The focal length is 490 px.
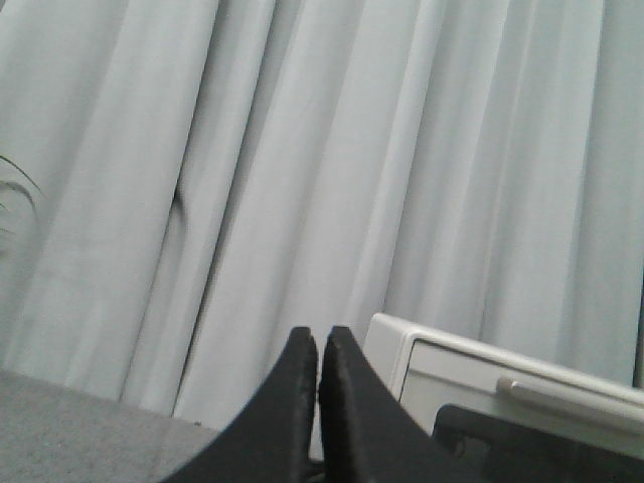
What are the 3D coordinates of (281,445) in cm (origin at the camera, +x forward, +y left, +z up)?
(6.8, 0.6, -3.0)

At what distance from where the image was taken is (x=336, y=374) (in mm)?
89

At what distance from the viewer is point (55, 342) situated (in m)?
0.68

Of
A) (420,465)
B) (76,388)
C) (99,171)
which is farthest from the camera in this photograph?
(99,171)

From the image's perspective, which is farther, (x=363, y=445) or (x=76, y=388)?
(x=76, y=388)

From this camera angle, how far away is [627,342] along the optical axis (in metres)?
0.73

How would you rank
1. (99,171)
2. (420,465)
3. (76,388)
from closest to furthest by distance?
1. (420,465)
2. (76,388)
3. (99,171)

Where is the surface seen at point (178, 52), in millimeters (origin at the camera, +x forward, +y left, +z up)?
(719, 207, 242)

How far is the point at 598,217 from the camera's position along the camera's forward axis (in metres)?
0.74

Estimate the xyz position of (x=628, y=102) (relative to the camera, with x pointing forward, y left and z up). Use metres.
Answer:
(0.746, -0.455, 0.177)

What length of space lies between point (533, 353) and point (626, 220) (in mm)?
242

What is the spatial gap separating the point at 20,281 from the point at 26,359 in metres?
0.11

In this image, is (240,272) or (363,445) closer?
(363,445)

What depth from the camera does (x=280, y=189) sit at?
0.70 metres

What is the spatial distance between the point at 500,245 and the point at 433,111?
22.3 cm

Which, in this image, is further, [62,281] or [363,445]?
[62,281]

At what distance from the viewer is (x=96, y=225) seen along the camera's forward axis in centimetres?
69.9

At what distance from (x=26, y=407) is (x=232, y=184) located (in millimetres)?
370

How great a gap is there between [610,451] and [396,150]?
0.43m

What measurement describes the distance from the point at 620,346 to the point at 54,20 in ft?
3.09

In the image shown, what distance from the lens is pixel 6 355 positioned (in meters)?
0.68

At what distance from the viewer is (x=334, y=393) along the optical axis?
86 millimetres

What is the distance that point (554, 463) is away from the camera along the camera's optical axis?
1.325ft
